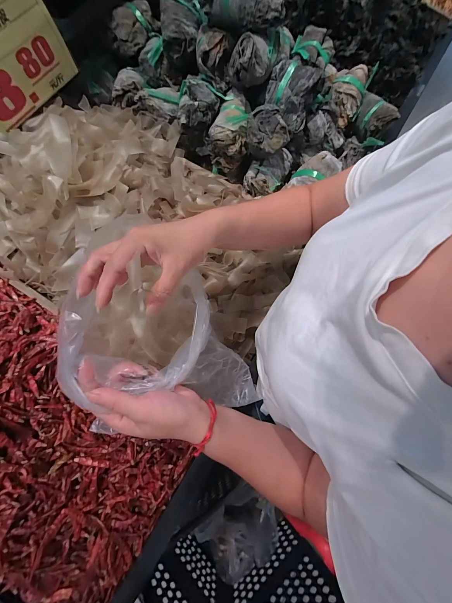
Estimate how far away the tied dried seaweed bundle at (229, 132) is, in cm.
53.5
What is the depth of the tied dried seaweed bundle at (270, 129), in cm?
48.8
